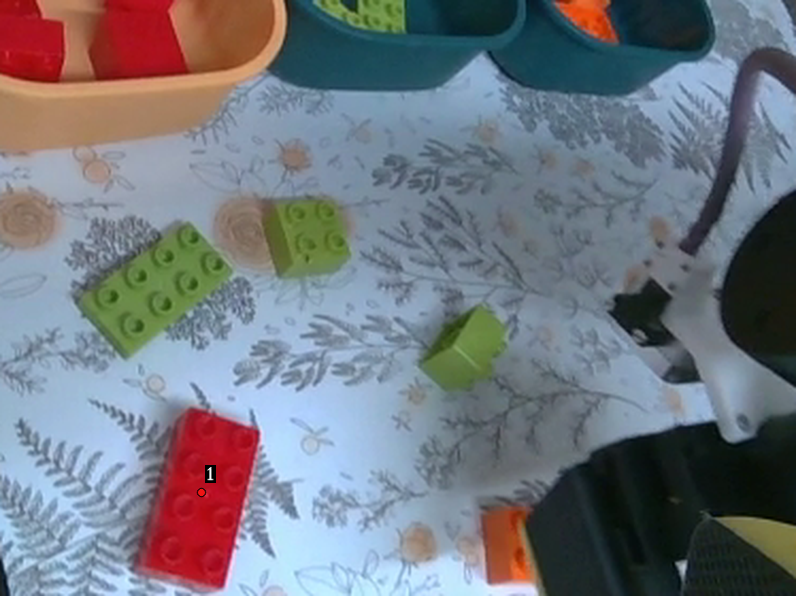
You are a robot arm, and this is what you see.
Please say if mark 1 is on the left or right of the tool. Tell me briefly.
I'm going with left.

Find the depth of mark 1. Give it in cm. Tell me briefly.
Roughly 31.5 cm.

